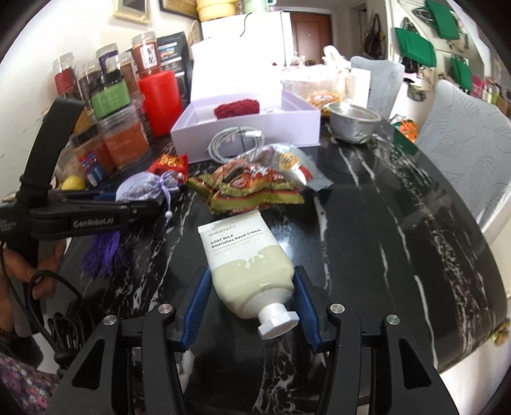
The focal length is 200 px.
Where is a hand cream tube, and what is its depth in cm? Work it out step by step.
Pixel: (252, 271)
Endpoints: (215, 288), (292, 265)
Span in pixels = √((292 - 215)² + (288 - 265)²) = 80 px
Physical span ≈ 4.7 cm
Distance = focal length · physical span / span in pixels = 200 · 4.7 / 80 = 11.8 cm
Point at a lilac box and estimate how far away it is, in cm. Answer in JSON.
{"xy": [295, 124], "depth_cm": 25.9}
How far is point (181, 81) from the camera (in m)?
0.420
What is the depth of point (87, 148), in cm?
24.9
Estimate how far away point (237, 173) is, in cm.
13.9
